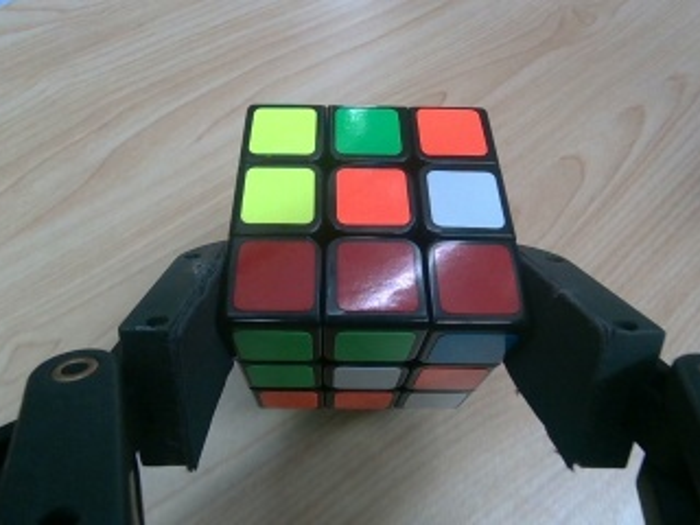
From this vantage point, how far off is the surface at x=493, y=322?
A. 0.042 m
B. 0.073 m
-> B
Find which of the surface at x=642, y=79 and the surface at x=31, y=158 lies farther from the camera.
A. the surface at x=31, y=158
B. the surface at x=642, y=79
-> B
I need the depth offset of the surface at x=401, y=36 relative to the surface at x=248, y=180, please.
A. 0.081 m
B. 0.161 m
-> B
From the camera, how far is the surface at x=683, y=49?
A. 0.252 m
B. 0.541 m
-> A
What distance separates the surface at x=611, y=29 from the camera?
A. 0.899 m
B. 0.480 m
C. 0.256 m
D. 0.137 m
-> C
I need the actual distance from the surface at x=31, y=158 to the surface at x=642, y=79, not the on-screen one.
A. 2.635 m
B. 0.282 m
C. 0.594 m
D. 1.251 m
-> B
